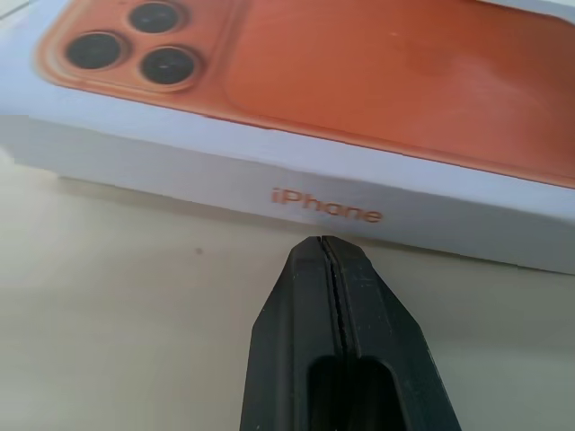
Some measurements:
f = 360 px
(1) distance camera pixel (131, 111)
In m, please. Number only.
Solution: 0.079
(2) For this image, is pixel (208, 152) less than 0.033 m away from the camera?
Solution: no
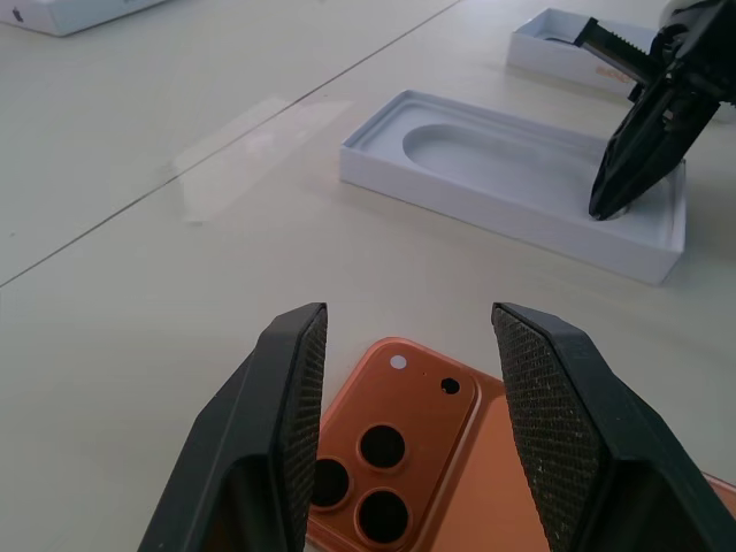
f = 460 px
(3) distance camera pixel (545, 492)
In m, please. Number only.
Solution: 0.076
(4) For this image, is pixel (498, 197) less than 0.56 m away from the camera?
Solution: yes
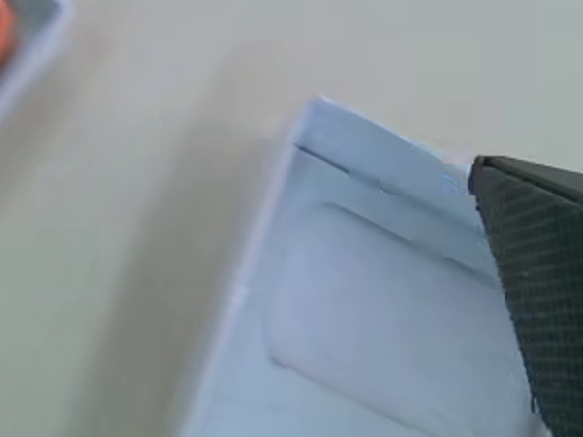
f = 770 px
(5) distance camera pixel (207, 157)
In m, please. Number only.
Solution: 0.196
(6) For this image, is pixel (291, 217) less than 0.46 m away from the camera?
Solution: yes
